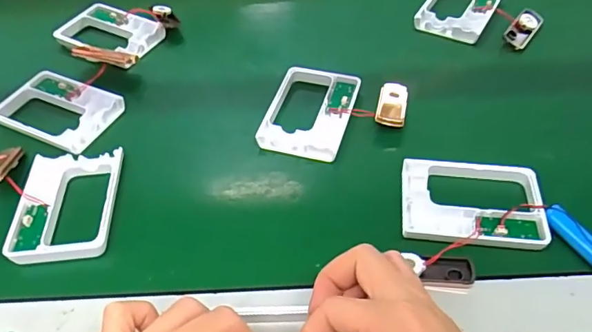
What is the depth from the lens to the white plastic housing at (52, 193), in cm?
35.9
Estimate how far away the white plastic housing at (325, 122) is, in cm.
42.0
